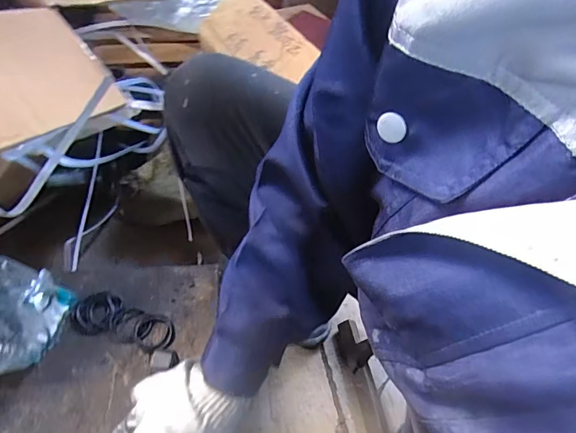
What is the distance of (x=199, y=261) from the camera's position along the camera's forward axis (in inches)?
33.16

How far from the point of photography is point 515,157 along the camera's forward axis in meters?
0.168

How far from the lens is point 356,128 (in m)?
0.250

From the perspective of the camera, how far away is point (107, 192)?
966 millimetres

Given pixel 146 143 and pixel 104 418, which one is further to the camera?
pixel 146 143

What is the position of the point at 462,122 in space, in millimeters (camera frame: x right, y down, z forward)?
(77, -41, 182)

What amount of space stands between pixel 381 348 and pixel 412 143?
14.9 centimetres

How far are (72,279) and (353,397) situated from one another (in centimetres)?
49.5

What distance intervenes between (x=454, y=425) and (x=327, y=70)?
197mm

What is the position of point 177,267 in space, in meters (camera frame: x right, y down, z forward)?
(-0.182, 0.083, 0.681)

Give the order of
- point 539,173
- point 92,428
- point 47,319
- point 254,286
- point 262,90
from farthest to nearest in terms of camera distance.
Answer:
point 47,319, point 92,428, point 262,90, point 254,286, point 539,173

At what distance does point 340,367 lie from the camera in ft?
2.372

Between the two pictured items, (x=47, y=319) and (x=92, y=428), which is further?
(x=47, y=319)

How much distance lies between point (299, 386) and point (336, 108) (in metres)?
0.572

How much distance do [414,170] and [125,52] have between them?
1176mm

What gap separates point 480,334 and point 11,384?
0.612 m

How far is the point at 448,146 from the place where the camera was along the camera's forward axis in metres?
0.189

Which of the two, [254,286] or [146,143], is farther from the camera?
[146,143]

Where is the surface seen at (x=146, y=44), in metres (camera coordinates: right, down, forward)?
(-0.444, -0.540, 1.297)

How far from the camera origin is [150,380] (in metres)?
0.409

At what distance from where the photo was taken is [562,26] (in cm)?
13.6

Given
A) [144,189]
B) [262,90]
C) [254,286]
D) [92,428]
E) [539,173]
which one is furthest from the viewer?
[144,189]

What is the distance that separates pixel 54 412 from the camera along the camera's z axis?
53.8 centimetres
